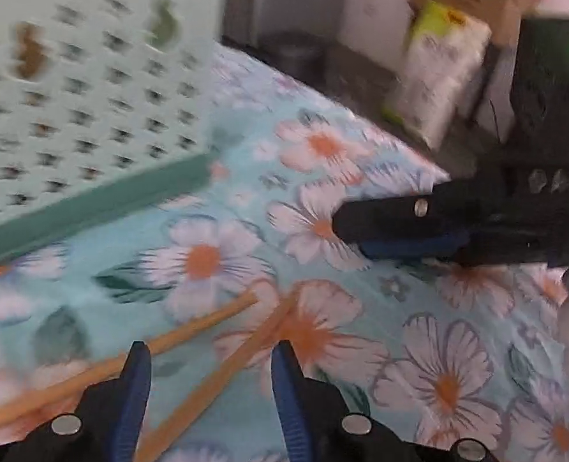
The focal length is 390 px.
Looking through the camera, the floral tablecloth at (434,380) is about 15.4 centimeters away.
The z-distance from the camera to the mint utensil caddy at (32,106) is 13.1 centimeters.
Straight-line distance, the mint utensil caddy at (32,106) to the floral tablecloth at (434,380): 20.6 centimeters.
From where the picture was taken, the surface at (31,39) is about 11.2 centimeters away.
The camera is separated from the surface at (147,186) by 20.2 centimeters.
